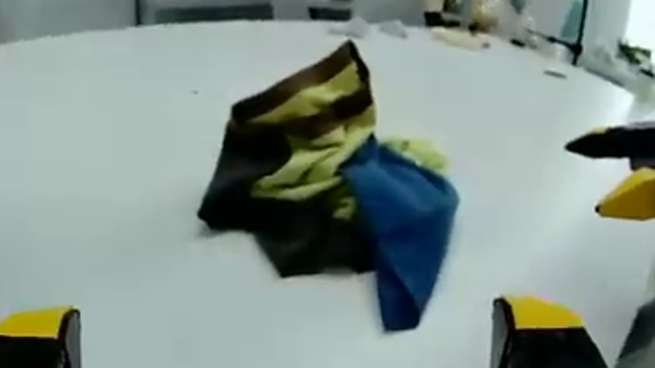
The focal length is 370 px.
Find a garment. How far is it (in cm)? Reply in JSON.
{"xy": [329, 199], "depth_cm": 28.5}
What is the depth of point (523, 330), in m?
0.069
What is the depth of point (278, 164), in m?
0.292
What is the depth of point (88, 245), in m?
0.247
